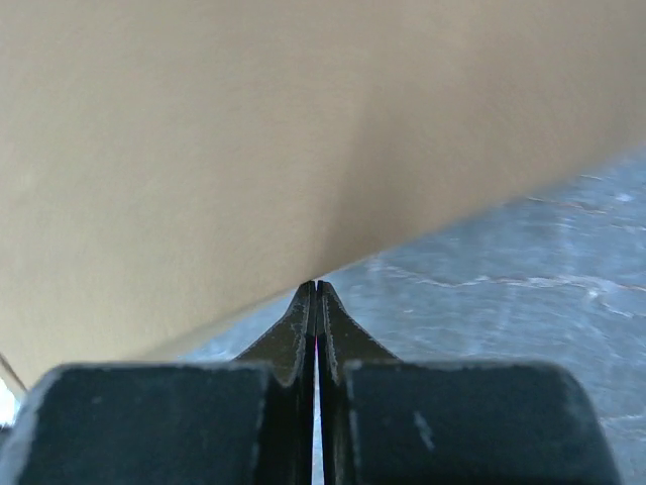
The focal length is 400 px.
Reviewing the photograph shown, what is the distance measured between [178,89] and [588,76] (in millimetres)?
165

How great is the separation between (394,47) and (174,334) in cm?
15.5

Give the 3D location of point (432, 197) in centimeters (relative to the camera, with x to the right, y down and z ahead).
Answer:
(4.8, -1.9, 16.9)

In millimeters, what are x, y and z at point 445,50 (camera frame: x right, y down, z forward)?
(49, -76, 155)

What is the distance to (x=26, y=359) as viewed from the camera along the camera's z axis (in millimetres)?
180

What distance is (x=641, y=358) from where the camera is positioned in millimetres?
192

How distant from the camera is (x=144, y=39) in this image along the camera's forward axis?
0.504ft

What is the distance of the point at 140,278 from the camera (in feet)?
0.569

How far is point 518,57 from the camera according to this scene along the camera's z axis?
15.6 centimetres

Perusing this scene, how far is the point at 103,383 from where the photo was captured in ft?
0.110

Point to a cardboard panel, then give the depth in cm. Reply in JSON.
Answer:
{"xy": [252, 141], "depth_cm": 16.3}

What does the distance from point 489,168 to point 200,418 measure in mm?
164

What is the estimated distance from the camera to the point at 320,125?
161mm

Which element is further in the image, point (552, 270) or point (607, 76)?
point (552, 270)

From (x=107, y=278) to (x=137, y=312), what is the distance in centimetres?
2.0

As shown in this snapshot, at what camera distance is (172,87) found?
0.158m

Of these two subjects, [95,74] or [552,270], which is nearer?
[95,74]
